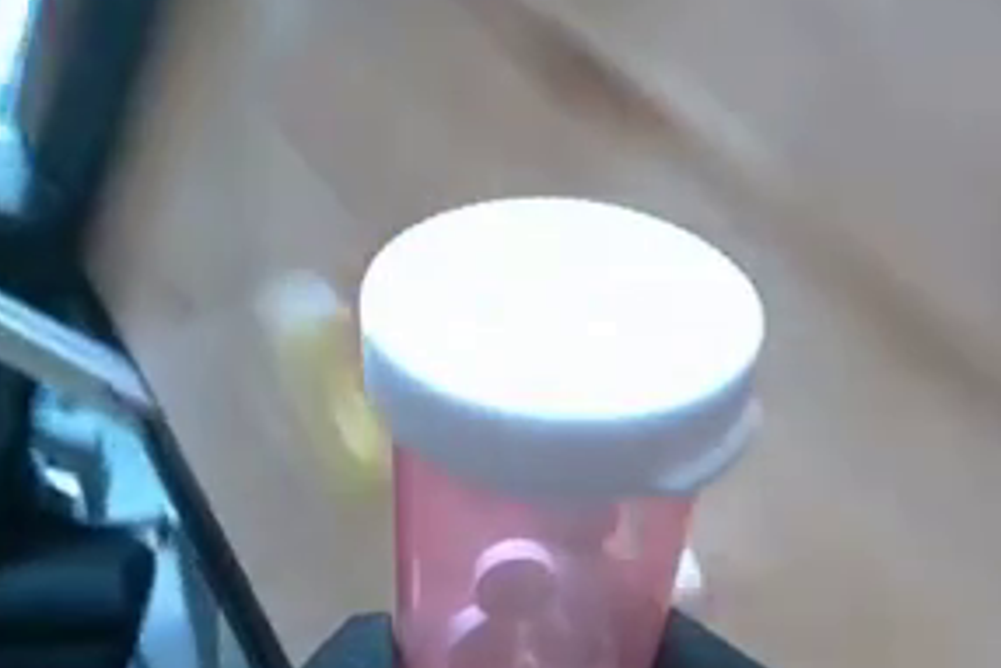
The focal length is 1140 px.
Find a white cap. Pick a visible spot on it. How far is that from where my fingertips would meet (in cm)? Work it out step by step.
Where the fingertips would meet: pixel (526, 655), depth ≈ 10.9 cm
White cap: pixel (558, 330), depth ≈ 7.7 cm
Forward = object depth - fingertip depth = 7.7 - 10.9 = -3.2 cm
Right of the fingertips ≈ -0.1 cm
Down from the fingertips ≈ -2.7 cm
Distance = sqrt(forward^2 + right^2 + down^2) = sqrt((-3.2)^2 + (-0.1)^2 + (-2.7)^2) = 4.2 cm
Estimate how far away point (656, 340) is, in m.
0.08
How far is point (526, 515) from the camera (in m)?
0.08
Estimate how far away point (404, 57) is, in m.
0.37
